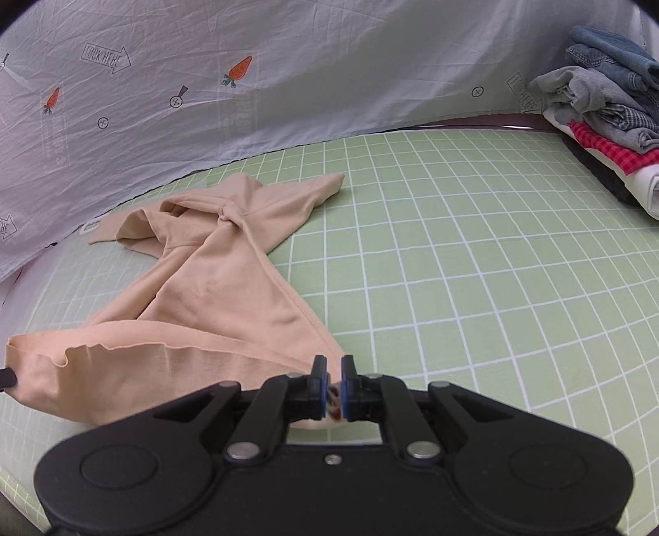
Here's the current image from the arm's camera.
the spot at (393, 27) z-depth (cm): 36.7
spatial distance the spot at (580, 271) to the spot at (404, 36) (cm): 45.1
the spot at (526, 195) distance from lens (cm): 35.0
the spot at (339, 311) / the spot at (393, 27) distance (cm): 46.9
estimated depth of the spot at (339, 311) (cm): 27.4
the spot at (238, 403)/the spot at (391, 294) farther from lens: spot at (391, 294)
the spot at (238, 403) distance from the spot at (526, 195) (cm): 42.4
